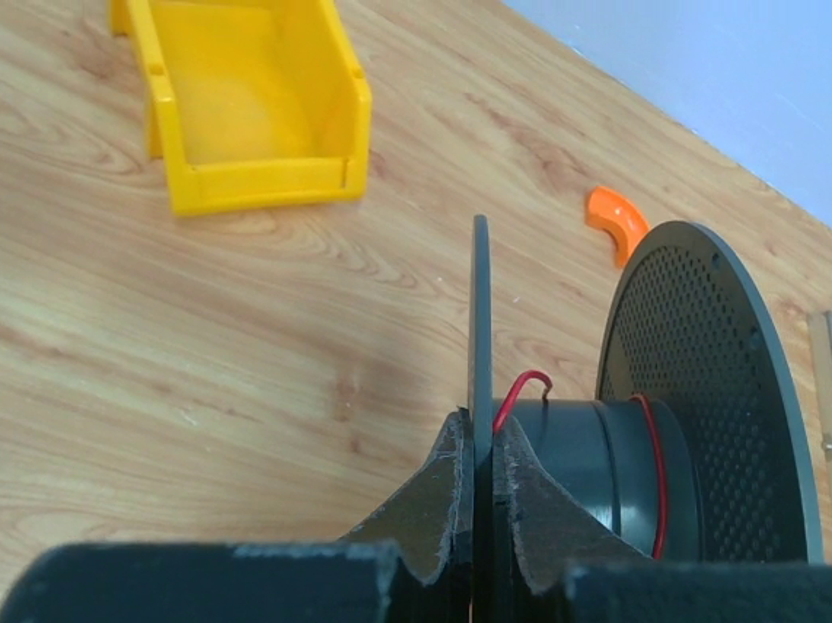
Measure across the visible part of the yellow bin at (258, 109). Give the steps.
Real span ≈ 12.4 cm
Opposite edges: (147, 108), (367, 85)
Span in the image = √((367 - 147)² + (108 - 85)²) = 221 px
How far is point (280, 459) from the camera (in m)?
0.370
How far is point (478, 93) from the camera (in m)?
0.538
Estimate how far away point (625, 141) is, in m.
0.614
